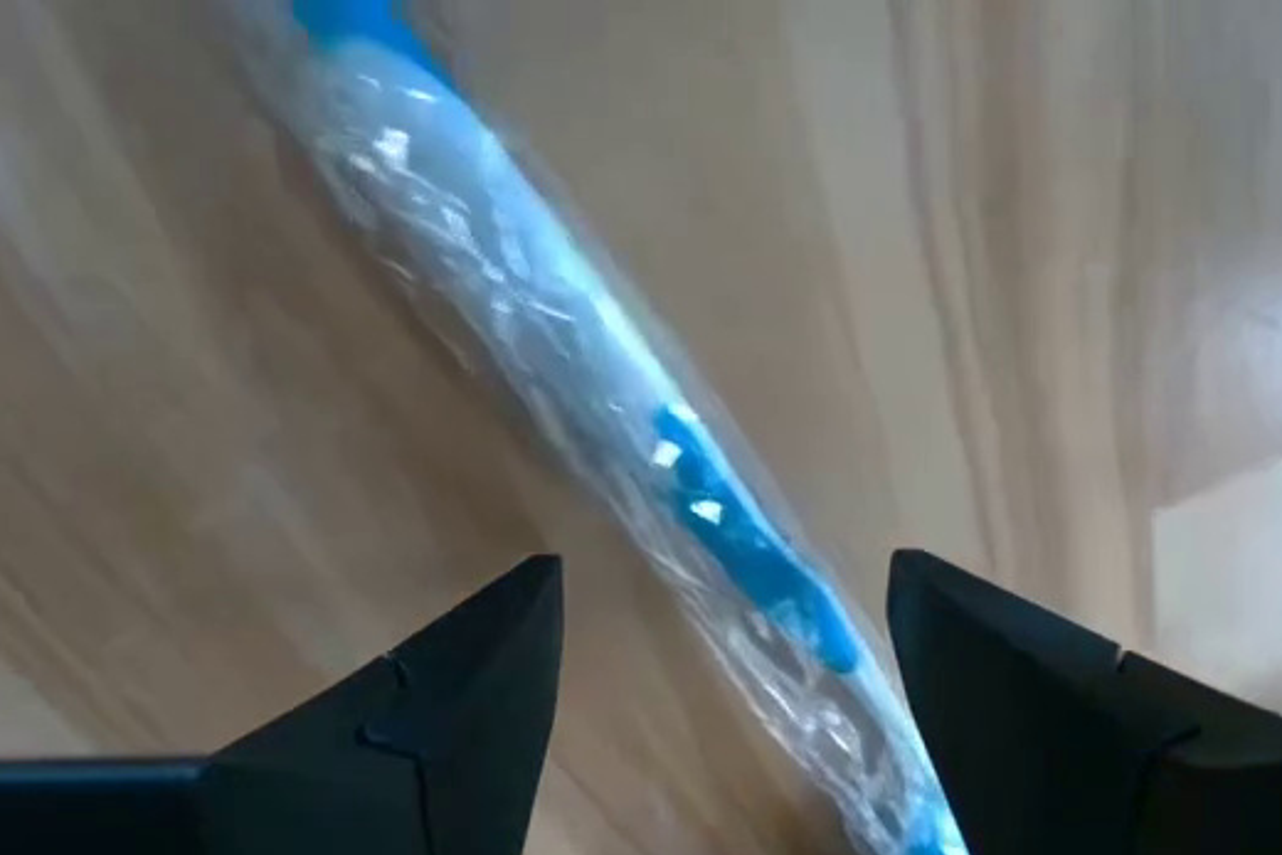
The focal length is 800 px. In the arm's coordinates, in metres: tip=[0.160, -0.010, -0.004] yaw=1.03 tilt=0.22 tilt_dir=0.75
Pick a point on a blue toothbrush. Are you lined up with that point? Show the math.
Blue toothbrush: pixel (743, 538)
Going straight down, the gripper lands at: (726, 547)
Gap right in the picture ≈ 0.002 m
Gap up in the picture ≈ 0.000 m
Picture right, in the arm's axes = (cos(yaw), sin(yaw)) = (cos(1.03), sin(1.03)) = (0.515, 0.857)
Picture up, in the arm's axes = (-sin(yaw), cos(yaw)) = (-0.857, 0.515)
Move = gap right · picture right + gap up · picture up = 0.002 · (0.515, 0.857) + 0.000 · (-0.857, 0.515) = (0.001, 0.002) m
New position = tip + move = (0.160, -0.010) + (0.001, 0.002) = (0.161, -0.008) m
Length of the move = √(0.001² + 0.002²) = 0.002 m
Lined up (within 0.02 m)? 0.002 < 0.02, so yes
